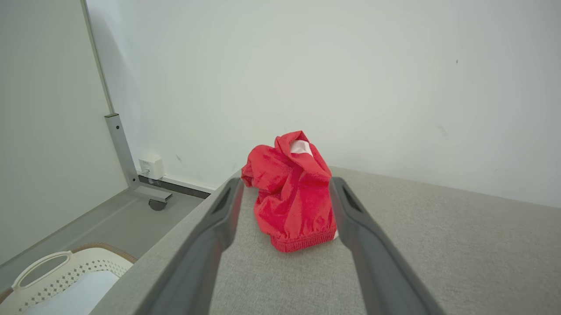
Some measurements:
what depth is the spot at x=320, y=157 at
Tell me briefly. 13.2 inches from the camera.
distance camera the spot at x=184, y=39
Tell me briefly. Its depth is about 26.8 inches.
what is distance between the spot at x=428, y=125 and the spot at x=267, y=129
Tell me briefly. roughly 18.1 inches
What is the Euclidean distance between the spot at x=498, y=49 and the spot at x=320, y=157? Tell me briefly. 20.0 inches or so.
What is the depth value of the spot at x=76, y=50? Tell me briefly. The depth is 23.8 inches.
